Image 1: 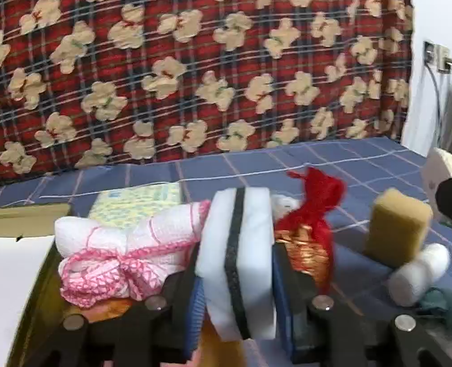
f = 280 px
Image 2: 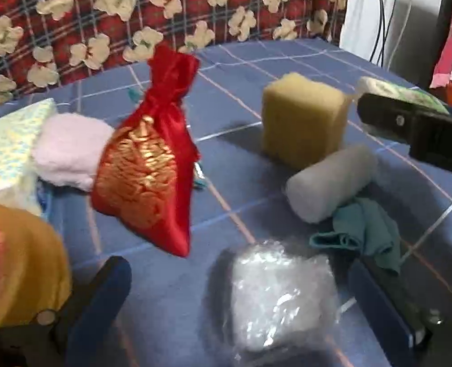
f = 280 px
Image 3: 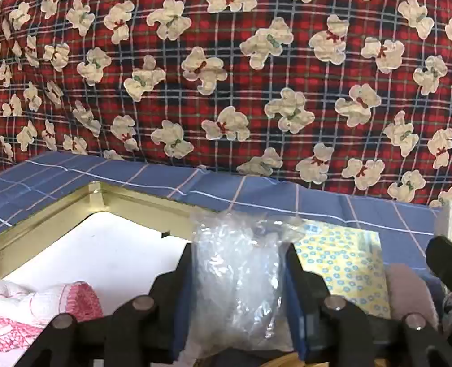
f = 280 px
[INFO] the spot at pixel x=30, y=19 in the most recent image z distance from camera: 391 millimeters.
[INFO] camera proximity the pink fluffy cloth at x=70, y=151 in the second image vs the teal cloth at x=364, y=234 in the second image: The teal cloth.
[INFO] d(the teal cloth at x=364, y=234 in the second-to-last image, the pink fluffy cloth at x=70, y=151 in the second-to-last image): 190 millimeters.
